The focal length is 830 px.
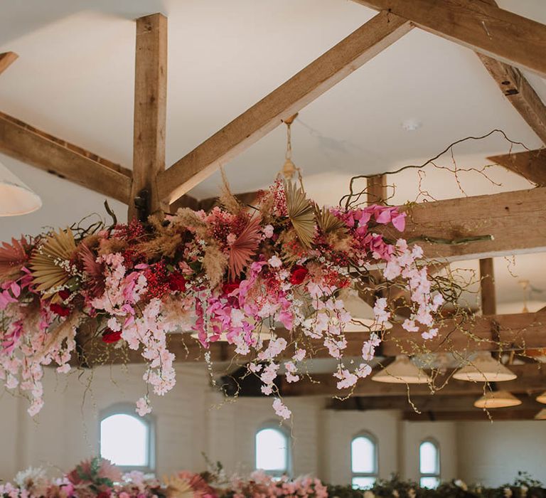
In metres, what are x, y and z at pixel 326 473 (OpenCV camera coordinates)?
(0.82, 3.42, 12.70)

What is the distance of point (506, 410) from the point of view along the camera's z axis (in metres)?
15.2

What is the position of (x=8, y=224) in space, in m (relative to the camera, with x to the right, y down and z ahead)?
(-2.09, -0.19, 6.59)

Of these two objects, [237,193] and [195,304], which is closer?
[195,304]

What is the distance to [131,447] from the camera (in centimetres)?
946

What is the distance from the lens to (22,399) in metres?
8.01

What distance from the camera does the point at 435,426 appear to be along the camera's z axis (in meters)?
16.7

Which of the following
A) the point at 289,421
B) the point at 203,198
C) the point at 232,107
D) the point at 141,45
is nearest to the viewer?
the point at 141,45

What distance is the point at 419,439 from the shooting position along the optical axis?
16016 millimetres

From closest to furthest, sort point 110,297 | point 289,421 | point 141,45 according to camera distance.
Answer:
point 110,297 → point 141,45 → point 289,421

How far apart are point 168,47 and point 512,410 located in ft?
40.9

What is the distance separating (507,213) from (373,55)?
3.16 ft

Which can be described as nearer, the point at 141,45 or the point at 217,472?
the point at 141,45

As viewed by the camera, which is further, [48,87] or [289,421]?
[289,421]

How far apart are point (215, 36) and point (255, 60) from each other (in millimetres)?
337

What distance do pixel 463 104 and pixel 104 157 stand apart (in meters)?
2.48

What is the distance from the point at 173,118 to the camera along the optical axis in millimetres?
5289

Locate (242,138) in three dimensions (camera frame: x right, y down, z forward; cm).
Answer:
(-15, -54, 407)

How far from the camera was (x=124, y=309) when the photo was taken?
330cm

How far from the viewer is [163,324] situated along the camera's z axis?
3.40 metres

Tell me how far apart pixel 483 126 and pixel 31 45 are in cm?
286

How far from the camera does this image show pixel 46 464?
26.7ft

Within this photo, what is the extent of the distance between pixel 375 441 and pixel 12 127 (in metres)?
11.0
